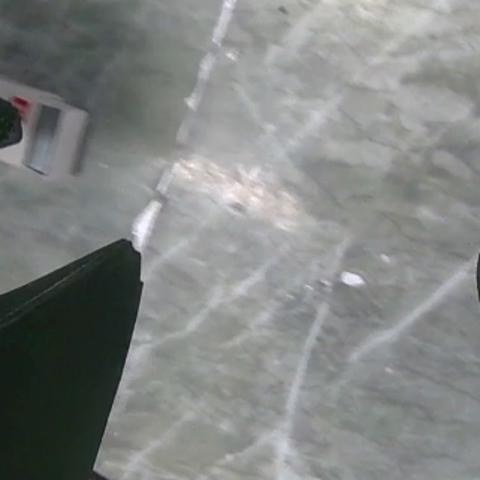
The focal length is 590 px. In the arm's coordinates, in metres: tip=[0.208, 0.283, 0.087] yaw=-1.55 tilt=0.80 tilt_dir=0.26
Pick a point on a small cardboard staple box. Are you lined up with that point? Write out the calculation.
Small cardboard staple box: pixel (50, 150)
Going straight down, the gripper lands at: (363, 213)
Offset right in the image ≈ -0.125 m
Offset up in the image ≈ 0.024 m
Image right, in the arm's axes = (cos(yaw), sin(yaw)) = (cos(-1.55), sin(-1.55)) = (0.021, -1.000)
Image up, in the arm's axes = (-sin(yaw), cos(yaw)) = (1.000, 0.021)
Move = offset right × image right + offset up × image up = -0.125 × (0.021, -1.000) + 0.024 × (1.000, 0.021) = (0.021, 0.126) m
Target = tip + move = (0.208, 0.283) + (0.021, 0.126) = (0.229, 0.409) m
Length of the move = √(0.021² + 0.126²) = 0.128 m
Lined up (within 0.02 m)? 0.128 ≥ 0.02, so no
